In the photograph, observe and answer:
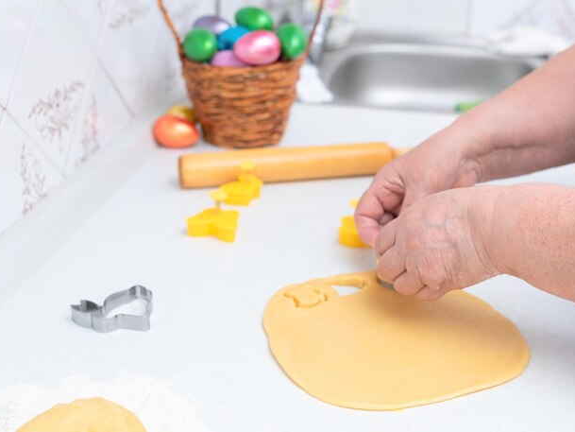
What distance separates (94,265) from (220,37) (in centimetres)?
47

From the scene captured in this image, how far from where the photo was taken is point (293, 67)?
1118 mm

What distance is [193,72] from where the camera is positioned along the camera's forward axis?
1.10 metres

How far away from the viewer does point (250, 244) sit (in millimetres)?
896

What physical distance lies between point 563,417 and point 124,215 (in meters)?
0.59

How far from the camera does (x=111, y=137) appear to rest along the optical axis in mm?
1096

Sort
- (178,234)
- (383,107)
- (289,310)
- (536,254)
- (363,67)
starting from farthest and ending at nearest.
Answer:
(363,67)
(383,107)
(178,234)
(289,310)
(536,254)

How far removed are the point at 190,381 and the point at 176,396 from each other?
0.02 m

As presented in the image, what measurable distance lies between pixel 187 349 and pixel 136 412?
0.31 ft

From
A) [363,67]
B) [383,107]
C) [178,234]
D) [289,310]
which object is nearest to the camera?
[289,310]

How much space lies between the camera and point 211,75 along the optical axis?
3.55 ft

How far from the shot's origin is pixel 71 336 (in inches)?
27.8

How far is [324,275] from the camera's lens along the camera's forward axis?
83 cm

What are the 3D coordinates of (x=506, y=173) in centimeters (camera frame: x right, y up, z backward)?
(29, 6, -94)

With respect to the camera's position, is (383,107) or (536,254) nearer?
(536,254)

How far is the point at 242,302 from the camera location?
77 centimetres

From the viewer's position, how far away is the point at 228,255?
0.87 meters

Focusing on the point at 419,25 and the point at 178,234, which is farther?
the point at 419,25

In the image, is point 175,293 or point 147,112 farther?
point 147,112

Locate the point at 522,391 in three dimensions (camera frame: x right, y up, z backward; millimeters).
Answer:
(214, -160, -653)

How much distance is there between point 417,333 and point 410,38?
4.72 feet

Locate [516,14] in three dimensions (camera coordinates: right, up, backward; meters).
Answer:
(0.65, 0.57, -2.04)

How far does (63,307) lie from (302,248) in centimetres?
29
